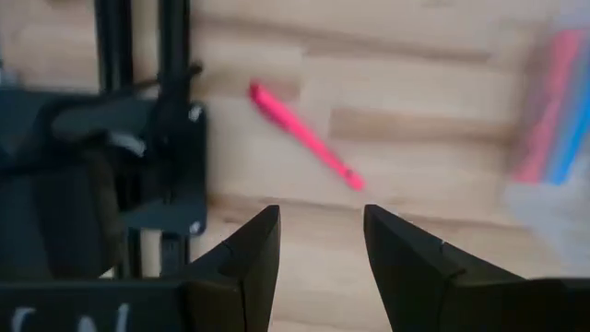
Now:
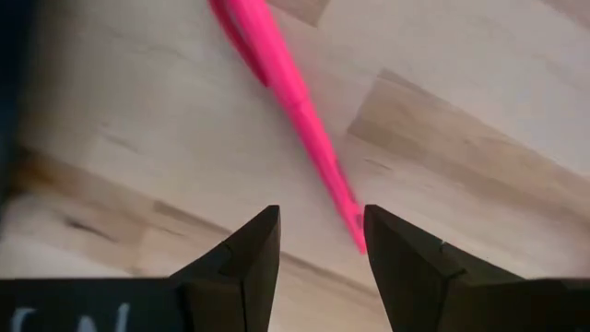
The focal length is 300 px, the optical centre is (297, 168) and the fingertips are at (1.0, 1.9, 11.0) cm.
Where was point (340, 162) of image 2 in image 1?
[331, 151]
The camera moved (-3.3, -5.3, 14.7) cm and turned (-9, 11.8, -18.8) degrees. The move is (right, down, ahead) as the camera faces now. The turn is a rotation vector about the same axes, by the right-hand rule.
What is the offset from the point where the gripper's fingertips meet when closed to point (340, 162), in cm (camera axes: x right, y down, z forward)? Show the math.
Match in image 1: (331, 151)
Lens distortion: small
Without the rotation = (331, 151) rotated by (9, -11.8, 18.8) degrees = (282, 106)
Parallax in x = 282 - 340 = -58 px
Pixels from centre = 282 - 297 = -15 px
Depth = (focal length · move right - pixels from centre · move ahead) / parallax = (300 · (-3.3) - (-15) · 14.7) / (-58) = (-990 - (-220.5)) / (-58) = -769.5 / (-58) = 13.3 cm
Right of the camera = (x - centre x) · depth / focal length = (340 - 297) · 13.3 / 300 = 1.9 cm
Down from the camera = (y - centre y) · depth / focal length = (162 - 168) · 13.3 / 300 = -0.3 cm
Offset = (right, down, depth) - fingertips = (1.9, -0.3, 13.3) - (1.0, 1.9, 11.0) = (0.9, -2.2, 2.3) cm
Between the fingers? no
